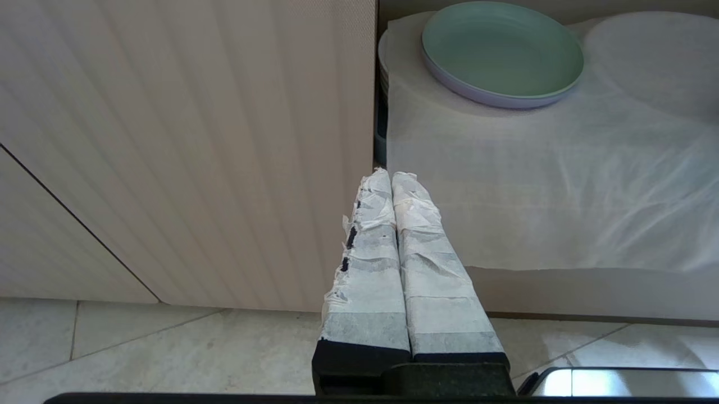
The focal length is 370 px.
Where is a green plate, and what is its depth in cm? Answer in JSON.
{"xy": [503, 54], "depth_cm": 47.6}
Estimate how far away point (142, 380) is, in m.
0.69
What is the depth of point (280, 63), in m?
0.30
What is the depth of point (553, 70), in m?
0.45
